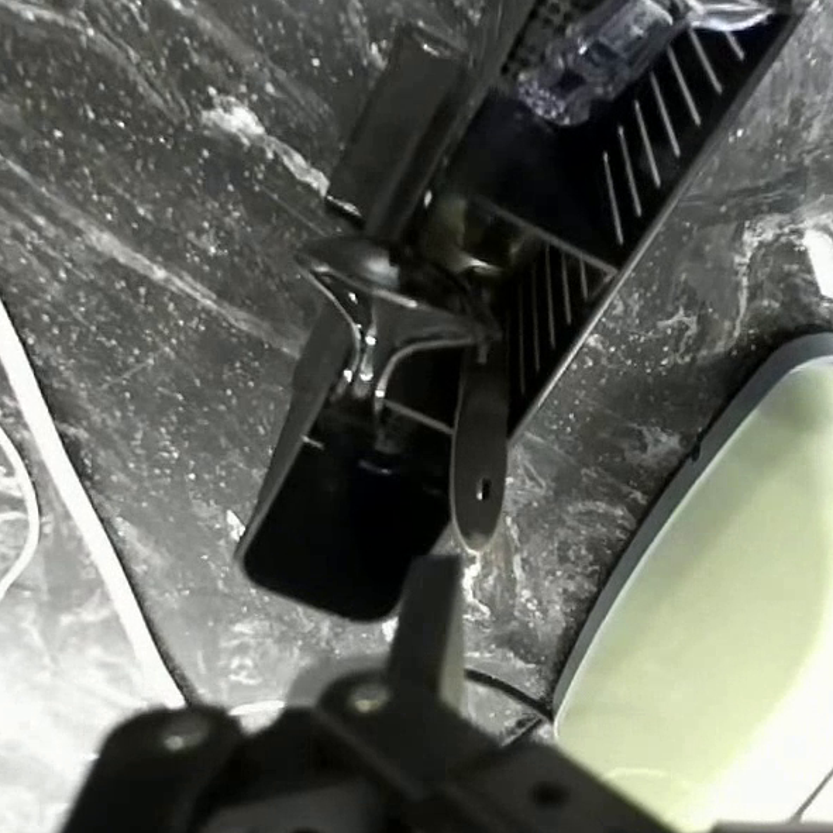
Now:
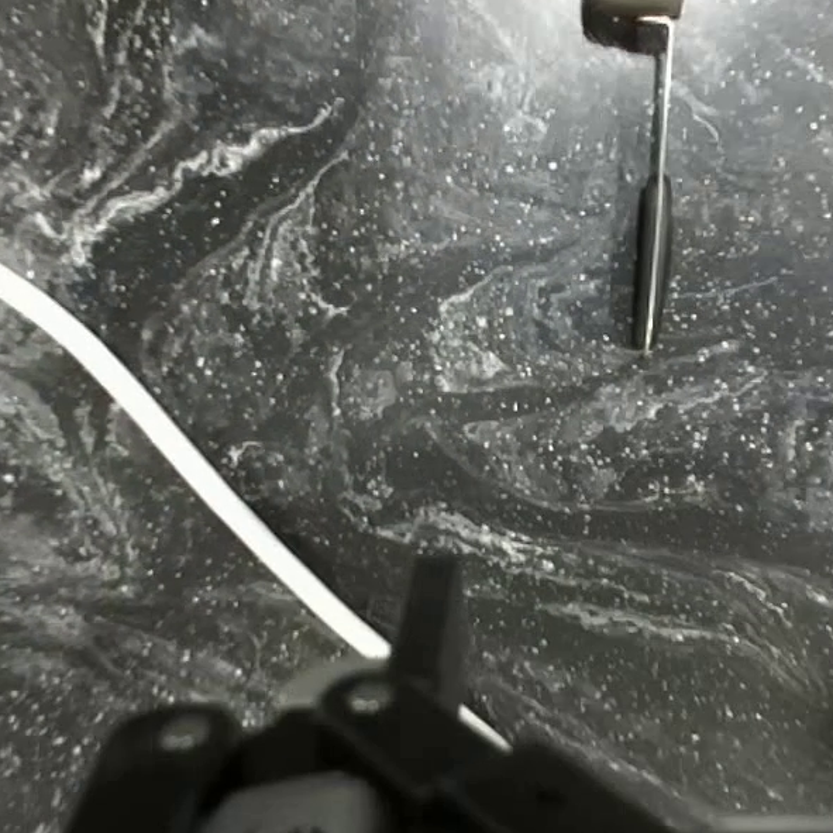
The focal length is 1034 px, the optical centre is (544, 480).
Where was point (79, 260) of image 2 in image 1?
out of view
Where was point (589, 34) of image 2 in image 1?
out of view
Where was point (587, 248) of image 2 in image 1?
out of view
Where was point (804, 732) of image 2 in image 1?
[166, 134]
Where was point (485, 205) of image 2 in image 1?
out of view
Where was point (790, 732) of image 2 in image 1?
[152, 131]
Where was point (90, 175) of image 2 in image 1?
out of view
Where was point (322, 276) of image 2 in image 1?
out of view
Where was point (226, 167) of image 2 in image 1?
out of view
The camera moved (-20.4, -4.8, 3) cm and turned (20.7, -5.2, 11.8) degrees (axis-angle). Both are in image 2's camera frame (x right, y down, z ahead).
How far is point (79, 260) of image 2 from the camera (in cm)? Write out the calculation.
Match in image 1: out of view, so can't triangulate
Depth by eye ≈ 32.5 cm
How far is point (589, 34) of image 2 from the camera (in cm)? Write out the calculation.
Match in image 1: out of view, so can't triangulate
Depth by eye ≈ 30.6 cm
